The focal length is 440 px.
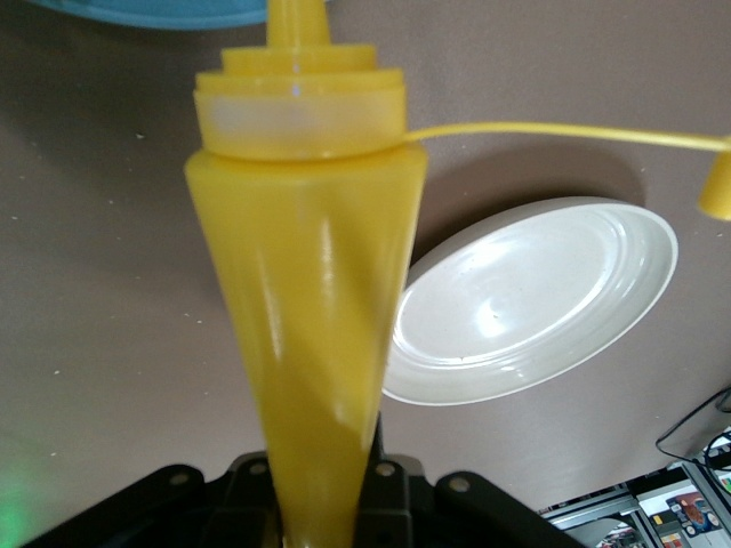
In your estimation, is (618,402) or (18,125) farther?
(618,402)

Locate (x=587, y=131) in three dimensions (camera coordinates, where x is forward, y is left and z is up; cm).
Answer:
(20.3, -10.1, 6.7)

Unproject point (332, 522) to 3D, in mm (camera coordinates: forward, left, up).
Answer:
(106, 9, -59)

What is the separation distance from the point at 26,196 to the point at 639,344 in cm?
47.1

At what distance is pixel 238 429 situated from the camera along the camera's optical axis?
356 millimetres

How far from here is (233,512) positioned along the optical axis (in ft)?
0.311

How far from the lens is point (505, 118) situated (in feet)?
0.633

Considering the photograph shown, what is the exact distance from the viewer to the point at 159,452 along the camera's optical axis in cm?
35.5

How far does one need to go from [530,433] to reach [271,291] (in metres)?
0.551

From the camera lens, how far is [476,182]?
21.5cm

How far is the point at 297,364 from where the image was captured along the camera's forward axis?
0.079 metres

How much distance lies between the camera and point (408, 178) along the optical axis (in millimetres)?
73

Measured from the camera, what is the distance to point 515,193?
0.743 ft

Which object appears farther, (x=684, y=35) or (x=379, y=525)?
(x=684, y=35)

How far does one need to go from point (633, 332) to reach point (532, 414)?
0.504ft

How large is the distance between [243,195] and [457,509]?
0.085m

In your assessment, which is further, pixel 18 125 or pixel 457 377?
pixel 457 377
